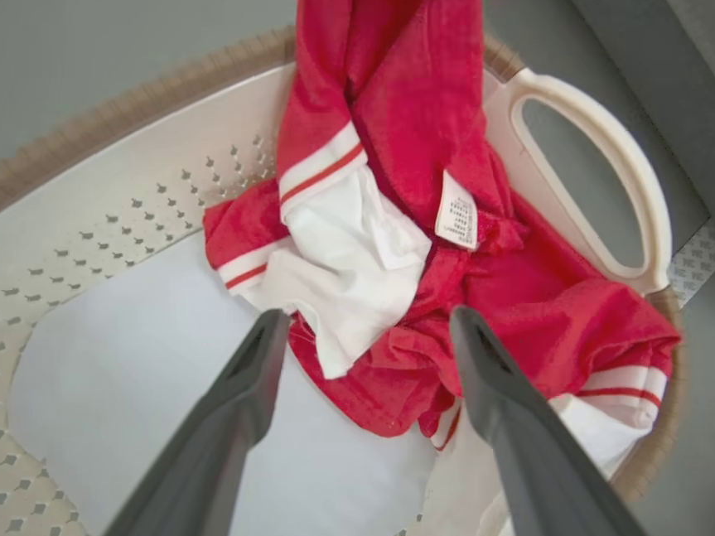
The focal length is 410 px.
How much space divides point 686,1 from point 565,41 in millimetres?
142

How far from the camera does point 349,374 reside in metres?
0.206

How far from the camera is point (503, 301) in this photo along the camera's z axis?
0.638ft

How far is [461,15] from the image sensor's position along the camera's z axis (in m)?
0.130

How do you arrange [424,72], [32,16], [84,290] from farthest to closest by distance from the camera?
[32,16] → [84,290] → [424,72]

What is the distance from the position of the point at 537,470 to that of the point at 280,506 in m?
0.191

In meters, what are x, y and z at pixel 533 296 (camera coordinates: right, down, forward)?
(0.086, 0.014, 0.194)

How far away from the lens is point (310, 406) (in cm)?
22.5

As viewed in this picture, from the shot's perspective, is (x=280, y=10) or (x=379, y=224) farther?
(x=280, y=10)

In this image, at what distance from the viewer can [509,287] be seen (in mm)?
199

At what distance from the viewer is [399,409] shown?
7.63 inches

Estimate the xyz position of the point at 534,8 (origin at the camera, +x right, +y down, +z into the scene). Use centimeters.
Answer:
(17.2, -25.2, 39.2)

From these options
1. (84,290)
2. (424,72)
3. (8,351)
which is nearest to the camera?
(424,72)

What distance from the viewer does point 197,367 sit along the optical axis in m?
0.226

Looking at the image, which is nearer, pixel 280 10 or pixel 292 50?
pixel 292 50

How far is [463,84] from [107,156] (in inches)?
5.37

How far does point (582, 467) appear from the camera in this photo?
0.059 meters

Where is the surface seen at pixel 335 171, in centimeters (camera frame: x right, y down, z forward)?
(-0.9, -4.3, 18.3)

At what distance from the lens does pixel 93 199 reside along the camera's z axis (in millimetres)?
161

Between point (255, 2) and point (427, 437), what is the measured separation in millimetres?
356

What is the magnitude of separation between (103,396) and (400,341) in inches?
6.30

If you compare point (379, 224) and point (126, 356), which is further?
point (126, 356)

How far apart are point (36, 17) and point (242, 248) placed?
264 mm
